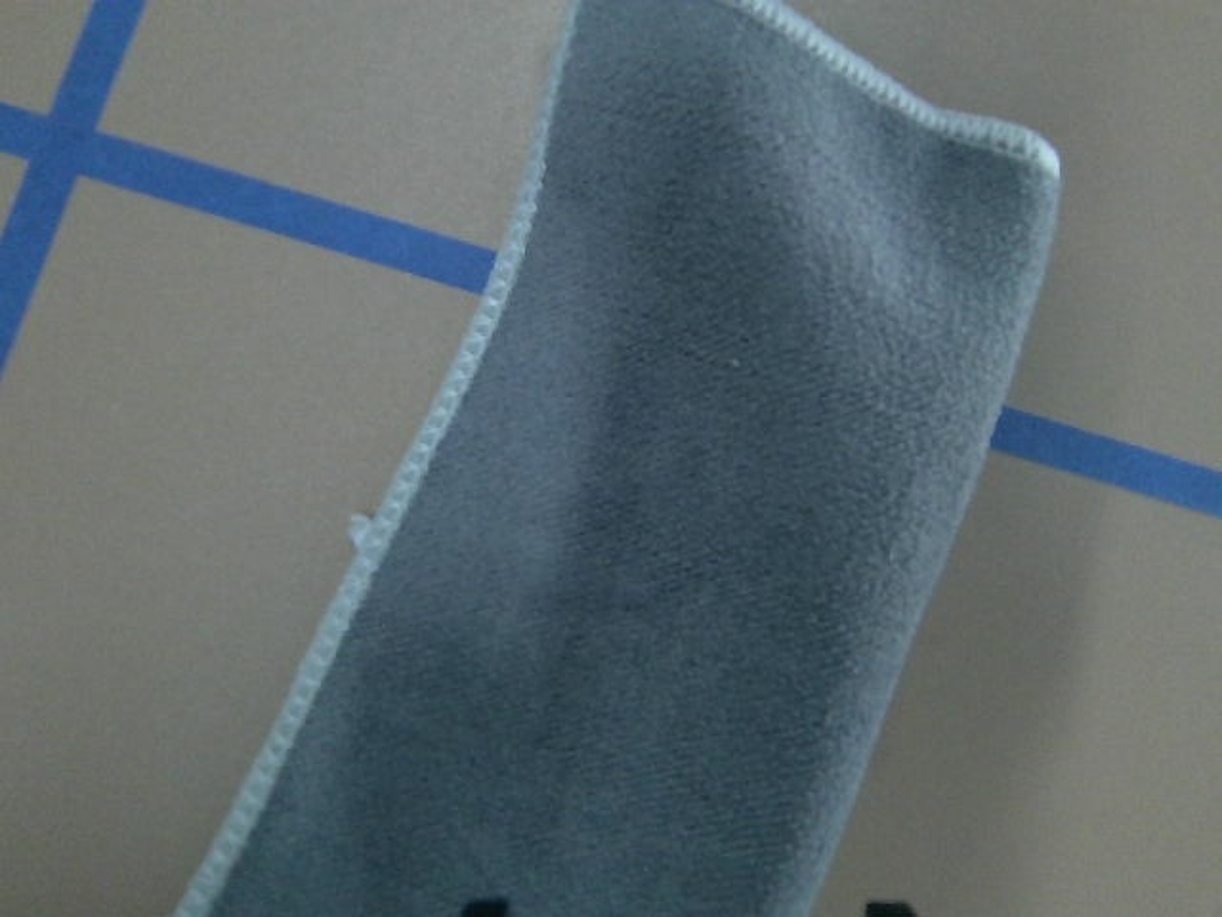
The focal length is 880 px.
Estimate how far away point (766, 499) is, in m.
0.173
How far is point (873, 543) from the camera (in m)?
0.171
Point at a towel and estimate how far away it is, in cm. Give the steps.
Position in the image: (707, 537)
Endpoints: (419, 433), (909, 647)
Span in the image = sqrt((909 - 419)^2 + (647 - 433)^2) = 535 px
Real span: about 10.6 cm
Distance from the camera = focal length * real span / span in the image = 880 * 10.6 / 535 = 17.4 cm
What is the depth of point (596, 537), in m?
0.176
